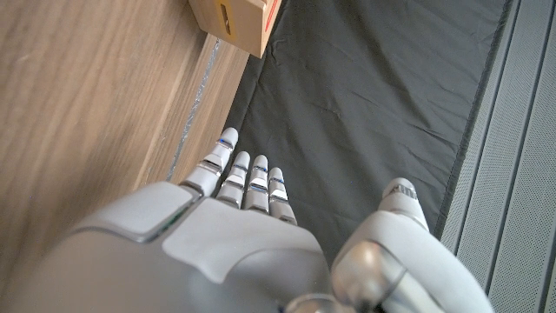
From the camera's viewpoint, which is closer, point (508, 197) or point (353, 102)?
point (353, 102)

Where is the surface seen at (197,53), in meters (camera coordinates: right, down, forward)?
(-0.121, -0.146, 0.279)

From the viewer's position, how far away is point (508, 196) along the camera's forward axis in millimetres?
1138

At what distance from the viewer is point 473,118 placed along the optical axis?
0.711m

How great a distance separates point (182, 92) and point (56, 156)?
166 mm

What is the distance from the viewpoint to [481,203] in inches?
48.56

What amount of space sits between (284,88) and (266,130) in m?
0.141

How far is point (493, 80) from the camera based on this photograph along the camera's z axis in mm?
1353

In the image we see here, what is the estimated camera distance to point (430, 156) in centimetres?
68.9

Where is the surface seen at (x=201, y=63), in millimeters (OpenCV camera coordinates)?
(-126, -144, 302)

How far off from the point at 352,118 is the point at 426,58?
0.350 meters

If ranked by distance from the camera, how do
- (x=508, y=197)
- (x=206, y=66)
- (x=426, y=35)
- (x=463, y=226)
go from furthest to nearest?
1. (x=463, y=226)
2. (x=508, y=197)
3. (x=426, y=35)
4. (x=206, y=66)

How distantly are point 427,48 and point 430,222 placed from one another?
0.574m

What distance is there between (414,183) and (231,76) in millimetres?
679

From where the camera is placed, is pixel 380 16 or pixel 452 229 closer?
pixel 380 16

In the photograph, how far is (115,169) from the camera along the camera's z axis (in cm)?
19.5

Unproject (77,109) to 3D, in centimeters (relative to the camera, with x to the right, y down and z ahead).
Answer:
(-14.5, -3.6, 13.7)

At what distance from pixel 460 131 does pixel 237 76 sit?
0.802 metres

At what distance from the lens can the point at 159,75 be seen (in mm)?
212

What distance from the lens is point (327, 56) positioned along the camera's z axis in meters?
0.644

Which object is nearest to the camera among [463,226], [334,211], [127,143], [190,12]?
[127,143]

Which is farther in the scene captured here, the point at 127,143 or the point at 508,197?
the point at 508,197

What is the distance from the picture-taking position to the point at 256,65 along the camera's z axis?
607 mm
